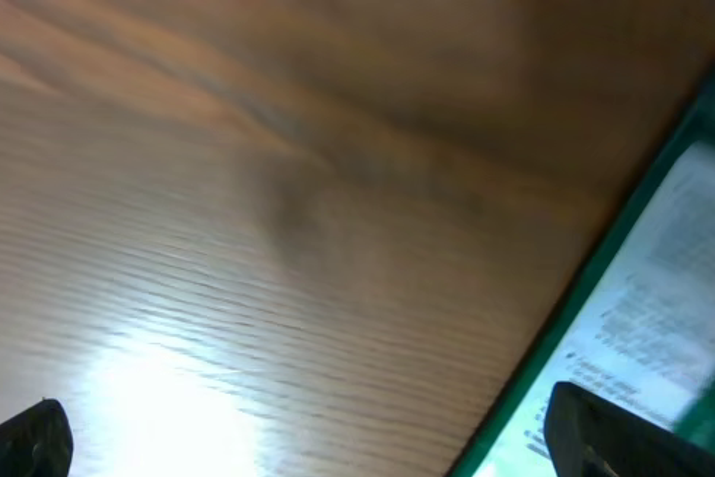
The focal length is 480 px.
**How big is the sideways gap from the hand to the green packet @ x=652, y=337, and which way? Give it in meters. Answer in a sentence.**
The sideways correction needed to align the end effector with the green packet @ x=652, y=337 is 0.126 m right.

**tcp to the green packet @ x=652, y=337 along the approach axis, how far
Give it in meters. Answer in a sentence.**
The axial distance from the jaws to the green packet @ x=652, y=337 is 0.069 m.

